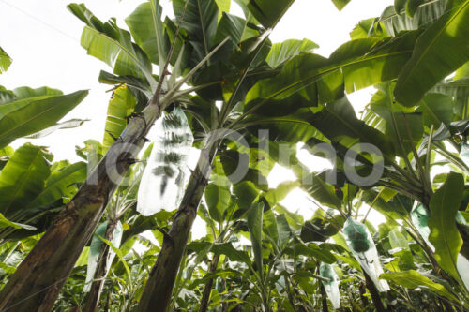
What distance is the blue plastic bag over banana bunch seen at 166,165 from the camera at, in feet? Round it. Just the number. 10
